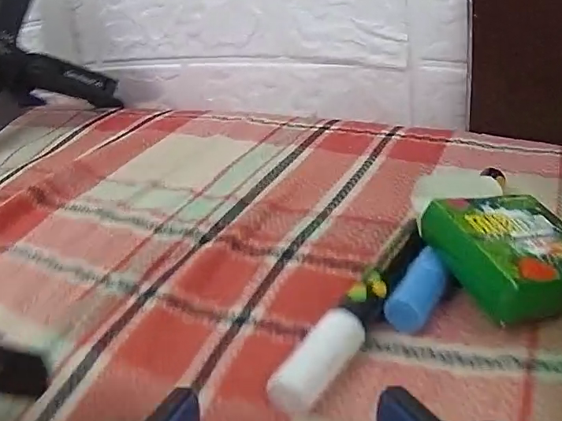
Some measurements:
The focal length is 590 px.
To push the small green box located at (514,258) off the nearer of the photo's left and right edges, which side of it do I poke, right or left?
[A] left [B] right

A

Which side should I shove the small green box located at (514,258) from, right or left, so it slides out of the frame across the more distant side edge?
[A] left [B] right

B

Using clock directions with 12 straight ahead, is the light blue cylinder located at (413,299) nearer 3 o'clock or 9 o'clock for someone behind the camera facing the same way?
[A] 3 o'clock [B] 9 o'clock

A

